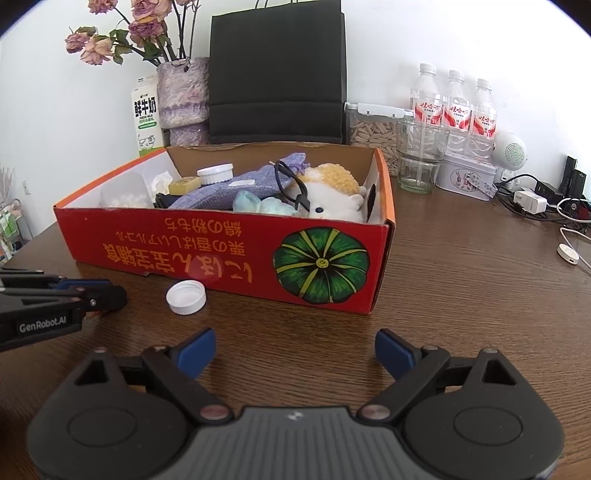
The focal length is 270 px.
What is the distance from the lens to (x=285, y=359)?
0.158m

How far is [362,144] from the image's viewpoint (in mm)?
431

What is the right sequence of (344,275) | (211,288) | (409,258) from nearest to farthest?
(344,275) → (211,288) → (409,258)

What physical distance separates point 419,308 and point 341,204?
109 millimetres

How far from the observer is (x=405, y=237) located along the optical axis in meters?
0.277

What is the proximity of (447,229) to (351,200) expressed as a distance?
14.6cm

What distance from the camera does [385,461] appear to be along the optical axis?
0.040 meters

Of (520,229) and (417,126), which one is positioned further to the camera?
(417,126)

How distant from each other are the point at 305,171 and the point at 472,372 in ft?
0.781

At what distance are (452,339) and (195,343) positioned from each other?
0.162 meters

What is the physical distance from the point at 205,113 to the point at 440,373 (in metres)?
0.576

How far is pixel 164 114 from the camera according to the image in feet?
1.506

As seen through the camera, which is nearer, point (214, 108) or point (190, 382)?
point (190, 382)

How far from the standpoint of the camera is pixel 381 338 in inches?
5.12

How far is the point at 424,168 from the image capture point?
1.231 ft

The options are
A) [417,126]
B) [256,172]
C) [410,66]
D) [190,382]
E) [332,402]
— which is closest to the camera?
[190,382]

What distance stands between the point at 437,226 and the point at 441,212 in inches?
2.02

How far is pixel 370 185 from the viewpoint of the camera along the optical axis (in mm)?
289

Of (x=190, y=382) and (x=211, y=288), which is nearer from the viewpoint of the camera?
(x=190, y=382)

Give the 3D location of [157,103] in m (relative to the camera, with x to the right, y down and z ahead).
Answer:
(-0.314, -0.369, 0.480)

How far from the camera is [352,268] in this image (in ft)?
0.540

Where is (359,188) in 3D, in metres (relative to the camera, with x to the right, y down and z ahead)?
(0.071, -0.089, 0.301)

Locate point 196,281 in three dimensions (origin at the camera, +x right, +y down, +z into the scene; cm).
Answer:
(-7.7, 1.1, 20.2)
